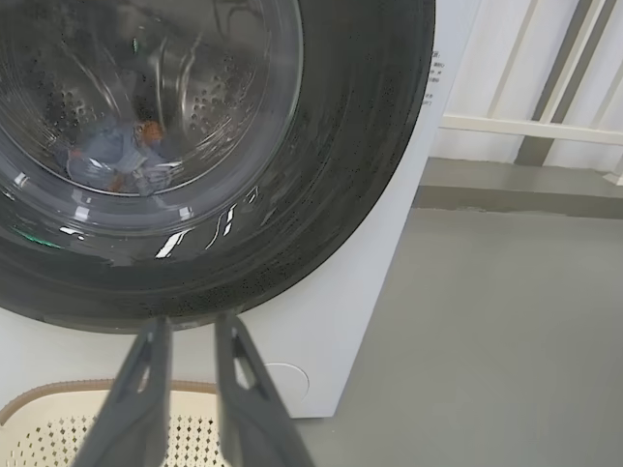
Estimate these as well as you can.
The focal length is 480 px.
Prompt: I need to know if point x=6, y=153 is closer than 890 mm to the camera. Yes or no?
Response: yes

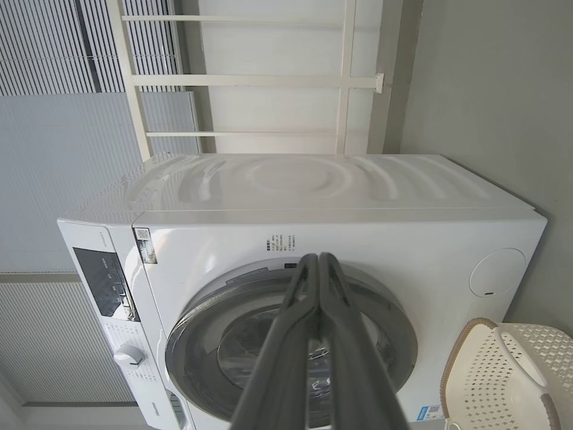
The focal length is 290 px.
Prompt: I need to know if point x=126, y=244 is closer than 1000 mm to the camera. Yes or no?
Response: yes

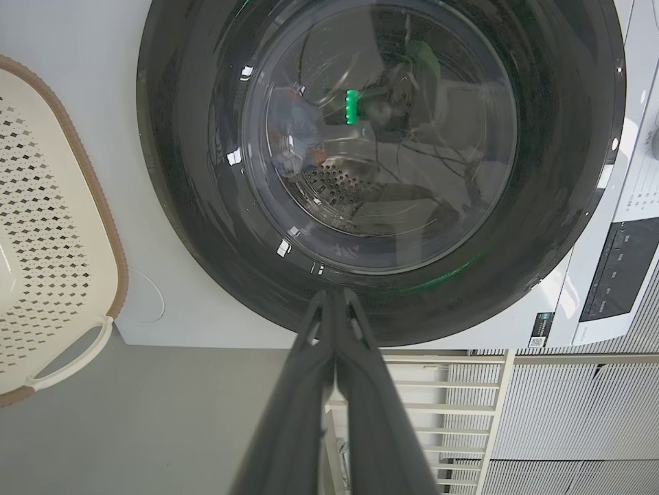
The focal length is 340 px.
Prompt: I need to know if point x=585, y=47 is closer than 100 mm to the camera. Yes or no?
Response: no

